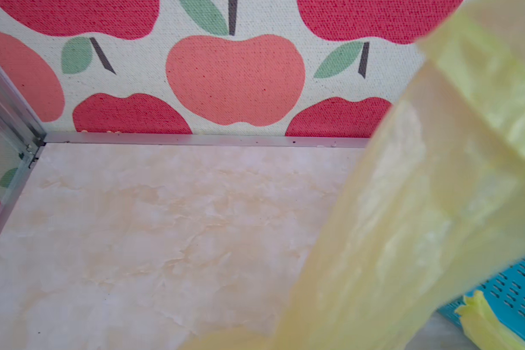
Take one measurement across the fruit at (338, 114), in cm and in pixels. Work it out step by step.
Real size ≈ 6.0 cm
Edges: (338, 97), (338, 136)
Apparent size = 136 − 97 = 39 px
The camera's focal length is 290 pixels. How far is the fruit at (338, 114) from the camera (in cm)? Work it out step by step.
Depth = focal length × real size / apparent size = 290 × 6.0 / 39 = 44.6 cm
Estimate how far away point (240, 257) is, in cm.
34.7
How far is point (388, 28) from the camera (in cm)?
34.7
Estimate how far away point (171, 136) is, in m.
0.462
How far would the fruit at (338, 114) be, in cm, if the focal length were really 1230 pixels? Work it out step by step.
Depth = focal length × real size / apparent size = 1230 × 6.0 / 39 = 189.2 cm
